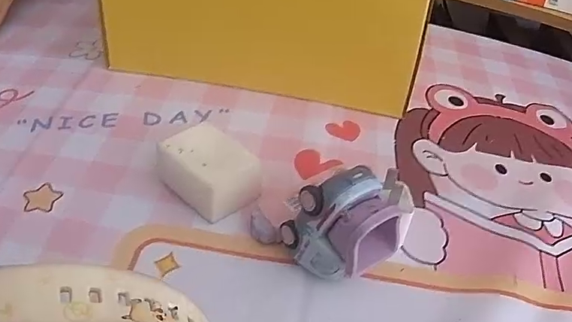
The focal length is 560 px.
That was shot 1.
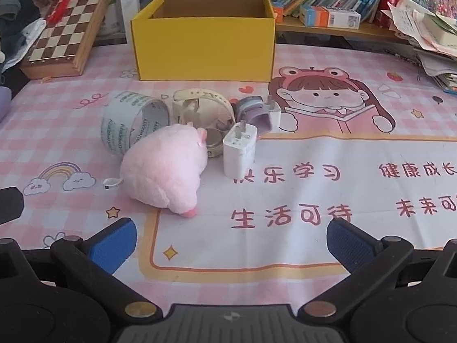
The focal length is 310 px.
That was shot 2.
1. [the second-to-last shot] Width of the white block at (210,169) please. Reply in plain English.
About 6.3 cm.
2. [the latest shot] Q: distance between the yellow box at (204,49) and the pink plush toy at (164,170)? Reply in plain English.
About 28.1 cm, straight-line.
